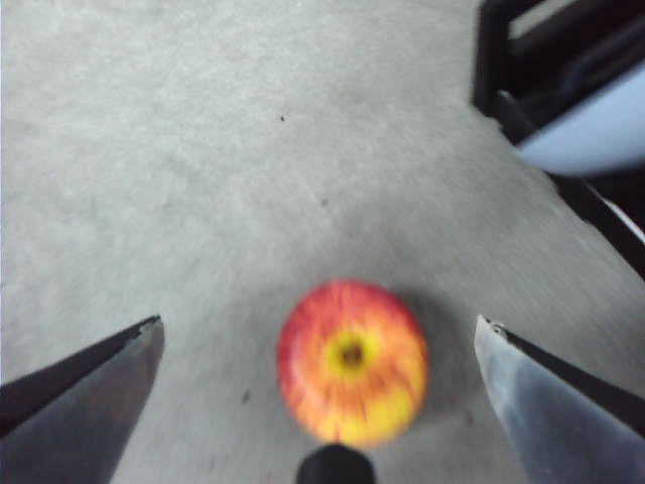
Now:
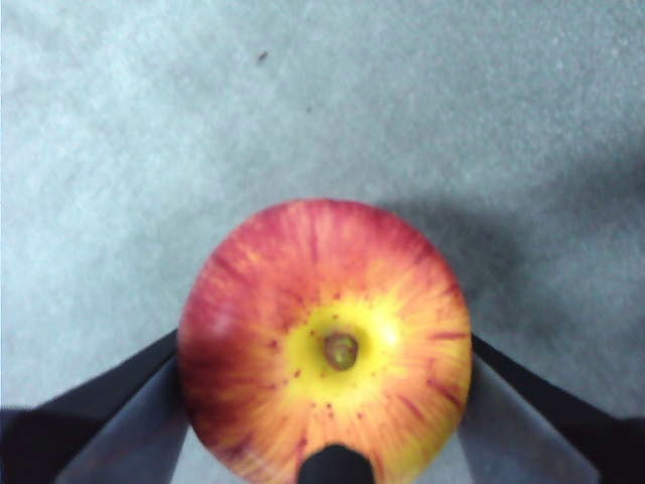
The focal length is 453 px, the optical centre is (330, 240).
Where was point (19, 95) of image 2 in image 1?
[167, 208]
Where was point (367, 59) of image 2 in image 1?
[387, 210]
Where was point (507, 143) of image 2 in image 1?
[465, 265]
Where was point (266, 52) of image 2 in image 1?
[327, 200]
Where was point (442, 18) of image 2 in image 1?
[431, 192]
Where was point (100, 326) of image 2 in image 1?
[203, 359]
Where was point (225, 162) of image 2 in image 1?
[296, 261]
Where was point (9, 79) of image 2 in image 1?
[161, 197]
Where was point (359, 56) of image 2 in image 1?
[382, 208]
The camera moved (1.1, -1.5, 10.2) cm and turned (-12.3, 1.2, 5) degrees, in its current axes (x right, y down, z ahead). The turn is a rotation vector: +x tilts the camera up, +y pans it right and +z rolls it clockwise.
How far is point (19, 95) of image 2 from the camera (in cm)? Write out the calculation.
In image 1: (167, 208)
Lens distortion: small
Without the rotation = (167, 208) rotated by (12.3, -1.2, -5) degrees = (143, 122)
Parallax in x = 143 − 19 = 124 px
Pixels from centre = 143 − 330 = -187 px
Depth = (focal length × move right − pixels from centre × move ahead) / parallax = (453 × 1.1 − (-187) × 10.2) / 124 = (498.3 − (-1907.4)) / 124 = 2405.7 / 124 = 19.4 cm
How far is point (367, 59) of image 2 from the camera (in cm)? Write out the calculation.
In image 1: (387, 210)
Lens distortion: small
Without the rotation = (387, 210) rotated by (12.3, -1.2, -5) degrees = (372, 105)
Parallax in y = 105 − 59 = 46 px
Pixels from centre = 105 − 240 = -135 px
Depth = (focal length × move down − pixels from centre × move ahead) / parallax = (453 × (-1.5) − (-135) × 10.2) / 46 = (-679.5 − (-1377)) / 46 = 697.5 / 46 = 15.2 cm
